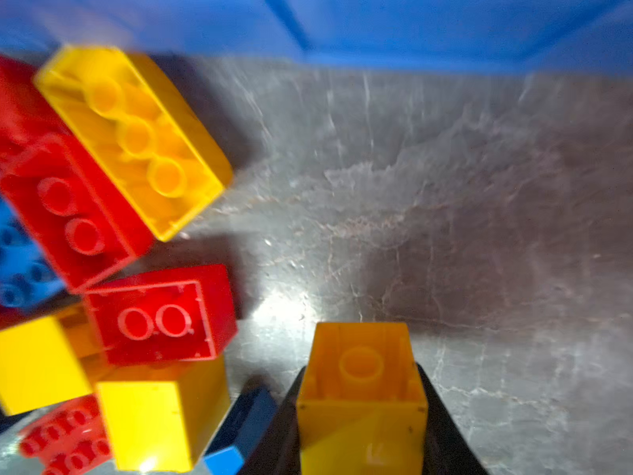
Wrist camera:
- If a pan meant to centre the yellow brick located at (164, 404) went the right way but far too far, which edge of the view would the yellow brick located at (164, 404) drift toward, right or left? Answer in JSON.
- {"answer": "right"}
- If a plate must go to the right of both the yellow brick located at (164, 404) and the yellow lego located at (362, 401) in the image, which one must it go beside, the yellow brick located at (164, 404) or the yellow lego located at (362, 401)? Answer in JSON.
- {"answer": "the yellow lego"}
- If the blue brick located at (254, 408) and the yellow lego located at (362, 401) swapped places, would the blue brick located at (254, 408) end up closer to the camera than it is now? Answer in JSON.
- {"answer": "yes"}
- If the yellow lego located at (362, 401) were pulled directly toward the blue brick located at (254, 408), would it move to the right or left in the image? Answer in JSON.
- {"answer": "left"}
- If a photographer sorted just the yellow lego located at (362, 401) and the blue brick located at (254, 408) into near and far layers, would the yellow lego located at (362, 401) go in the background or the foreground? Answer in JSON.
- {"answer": "the foreground"}
